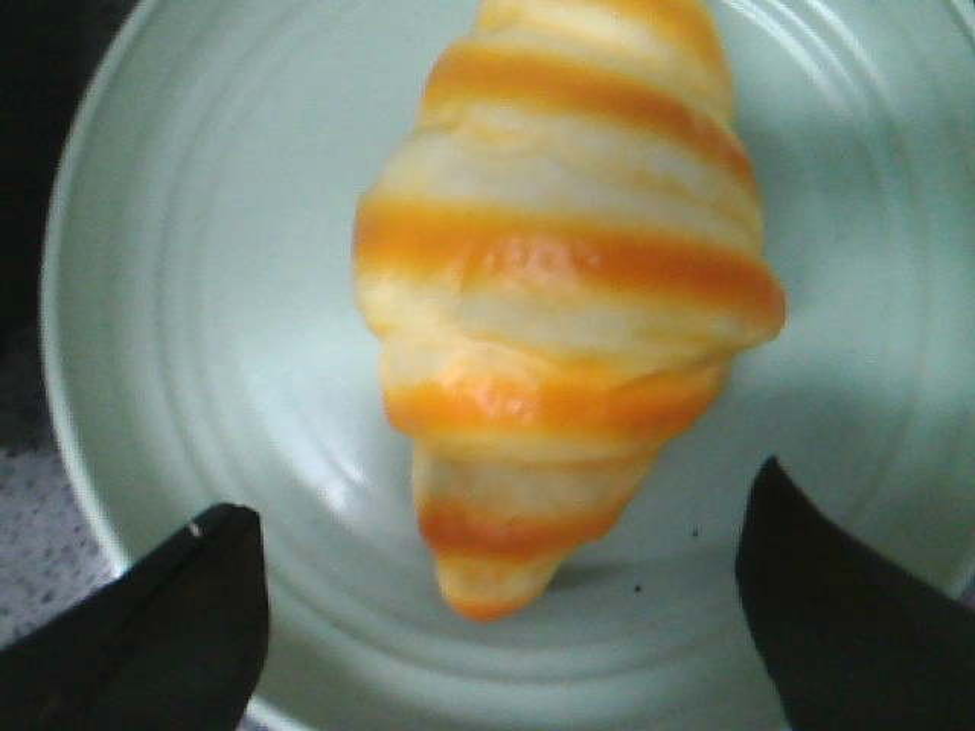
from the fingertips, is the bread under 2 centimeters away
No.
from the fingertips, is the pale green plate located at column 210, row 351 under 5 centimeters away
No.
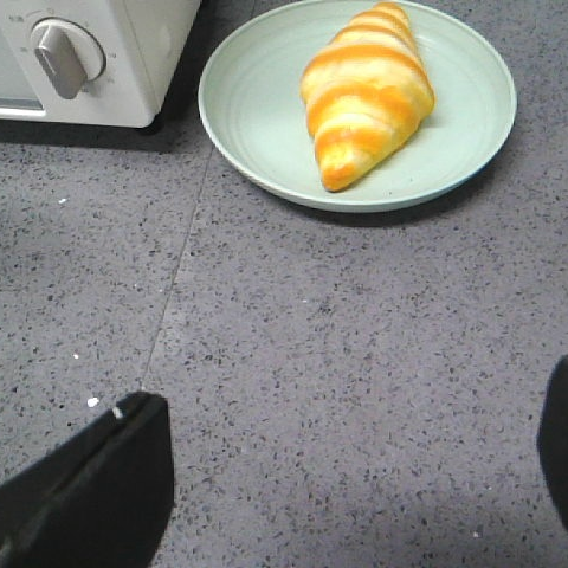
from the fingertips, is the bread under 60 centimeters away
Yes.
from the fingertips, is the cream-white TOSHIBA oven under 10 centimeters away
No.
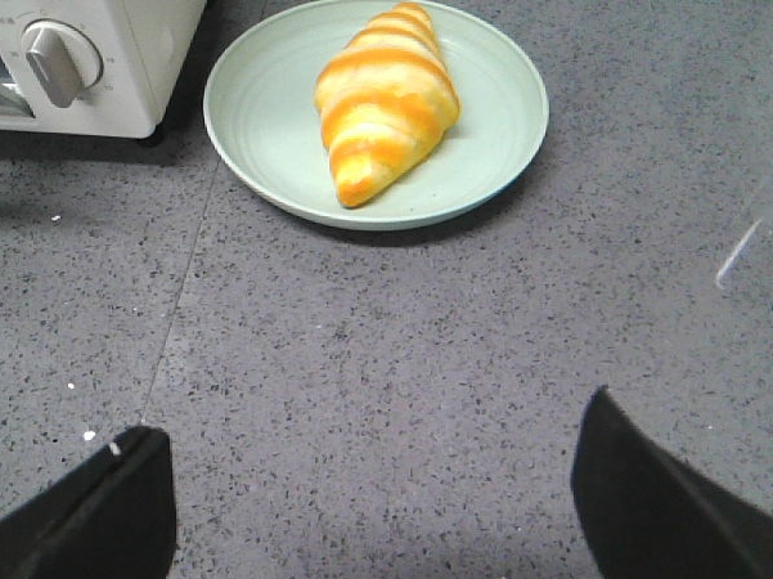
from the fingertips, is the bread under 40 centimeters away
Yes.
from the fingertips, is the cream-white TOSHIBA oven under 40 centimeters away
Yes.
